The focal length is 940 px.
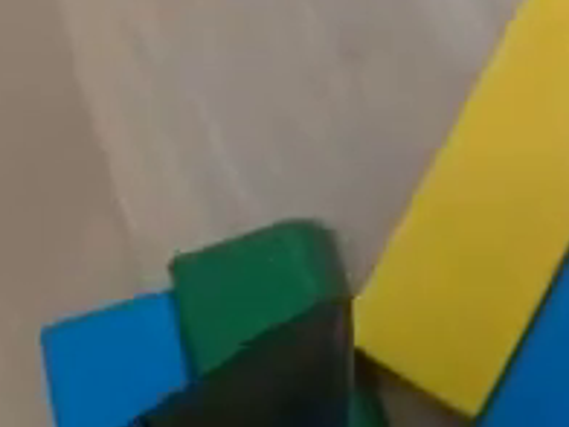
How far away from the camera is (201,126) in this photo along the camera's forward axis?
0.171m

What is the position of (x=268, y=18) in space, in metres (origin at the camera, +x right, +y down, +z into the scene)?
(-0.002, -0.034, 0.168)

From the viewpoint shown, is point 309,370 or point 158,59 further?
point 158,59

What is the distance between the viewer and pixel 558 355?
0.133 m

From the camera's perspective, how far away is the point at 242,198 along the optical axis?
6.59 inches

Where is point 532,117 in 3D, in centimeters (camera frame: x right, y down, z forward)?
(3.7, -1.4, 13.6)

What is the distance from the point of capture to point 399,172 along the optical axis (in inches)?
6.20

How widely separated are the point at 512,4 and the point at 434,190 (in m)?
0.037

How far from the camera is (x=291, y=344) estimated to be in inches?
3.67

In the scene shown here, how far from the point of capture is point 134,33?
177mm

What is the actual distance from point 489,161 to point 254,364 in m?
0.063

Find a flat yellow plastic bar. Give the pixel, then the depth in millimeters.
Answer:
[529, 161], 136 millimeters

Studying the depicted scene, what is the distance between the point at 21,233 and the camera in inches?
7.17

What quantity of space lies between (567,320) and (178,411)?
0.073 meters

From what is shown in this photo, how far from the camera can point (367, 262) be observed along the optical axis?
0.159 m

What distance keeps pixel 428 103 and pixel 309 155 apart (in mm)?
22

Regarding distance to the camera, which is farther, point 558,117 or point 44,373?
point 44,373
